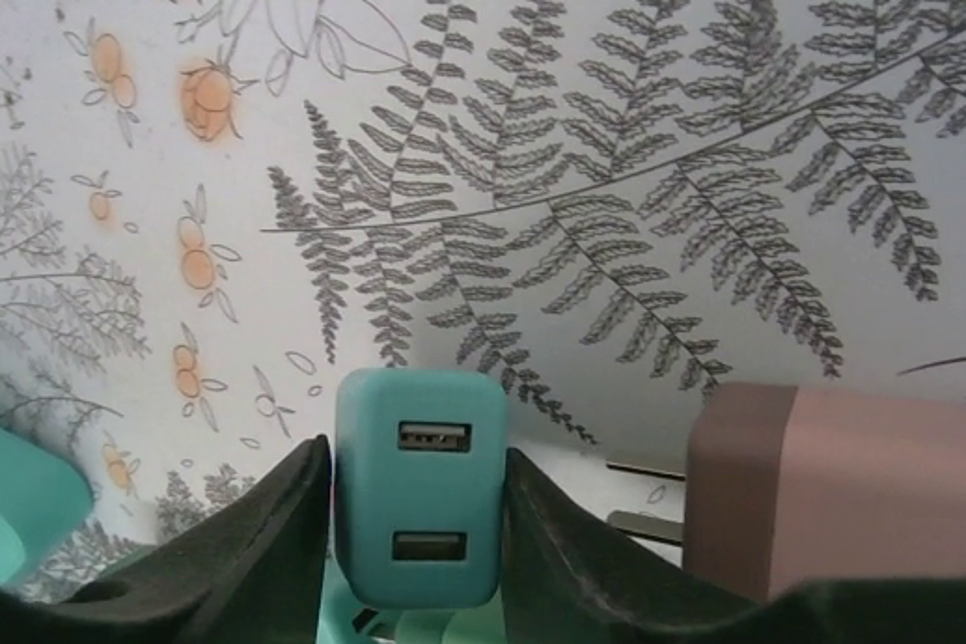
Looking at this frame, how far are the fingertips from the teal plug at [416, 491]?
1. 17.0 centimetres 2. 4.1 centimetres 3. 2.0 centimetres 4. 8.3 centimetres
3
